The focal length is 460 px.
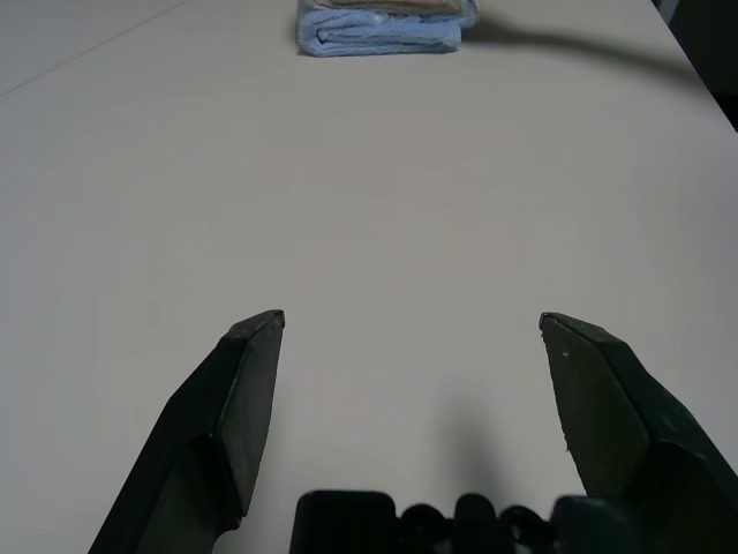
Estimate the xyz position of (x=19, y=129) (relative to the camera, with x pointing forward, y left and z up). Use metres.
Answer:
(0.363, 0.285, 0.126)

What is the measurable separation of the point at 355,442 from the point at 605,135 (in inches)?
11.31

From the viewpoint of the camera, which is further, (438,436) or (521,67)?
(521,67)

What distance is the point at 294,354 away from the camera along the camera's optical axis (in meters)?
0.19

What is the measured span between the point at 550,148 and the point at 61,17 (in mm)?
674

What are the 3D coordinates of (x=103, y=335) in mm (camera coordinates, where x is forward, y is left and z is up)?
(206, 123, -23)

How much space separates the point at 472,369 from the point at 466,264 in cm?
6.4

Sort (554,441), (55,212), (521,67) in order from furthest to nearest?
(521,67), (55,212), (554,441)

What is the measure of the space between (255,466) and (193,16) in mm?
665

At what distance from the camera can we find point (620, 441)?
0.08 meters

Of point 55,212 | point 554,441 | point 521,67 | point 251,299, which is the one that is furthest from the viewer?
point 521,67

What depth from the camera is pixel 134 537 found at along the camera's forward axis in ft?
0.20

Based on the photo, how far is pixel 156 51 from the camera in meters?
0.49

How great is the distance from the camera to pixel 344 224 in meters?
0.25

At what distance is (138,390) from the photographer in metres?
0.18

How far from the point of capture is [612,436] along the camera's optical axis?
0.08 meters

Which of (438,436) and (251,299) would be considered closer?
(438,436)

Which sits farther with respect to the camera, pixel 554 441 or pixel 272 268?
pixel 272 268

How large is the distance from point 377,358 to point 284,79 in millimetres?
330

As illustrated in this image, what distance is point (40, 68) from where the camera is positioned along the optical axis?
18.34 inches

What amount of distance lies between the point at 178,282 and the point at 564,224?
8.24 inches

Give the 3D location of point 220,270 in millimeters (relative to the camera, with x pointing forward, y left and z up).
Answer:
(230, 76, 7)

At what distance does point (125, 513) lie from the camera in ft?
0.20
